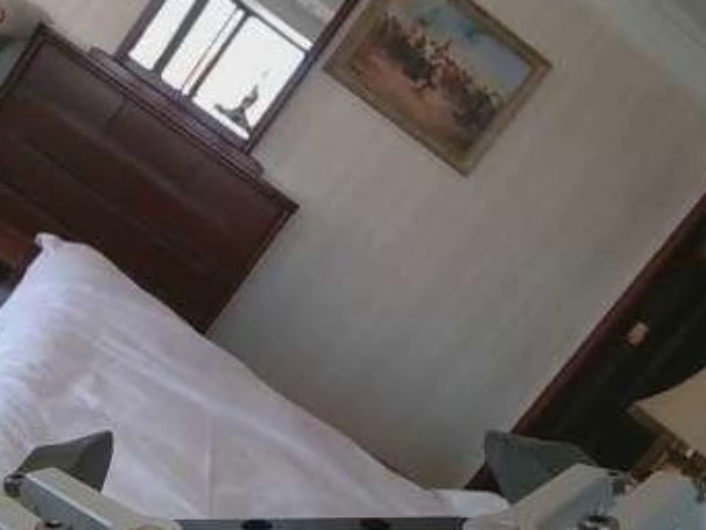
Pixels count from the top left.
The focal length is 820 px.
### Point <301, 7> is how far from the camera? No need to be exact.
3.4 metres.

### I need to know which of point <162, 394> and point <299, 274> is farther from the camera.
Point <299, 274>.

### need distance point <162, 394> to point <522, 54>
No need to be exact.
2.8 metres.

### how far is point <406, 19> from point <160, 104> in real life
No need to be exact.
1.2 metres.

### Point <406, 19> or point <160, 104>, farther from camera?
Point <406, 19>.

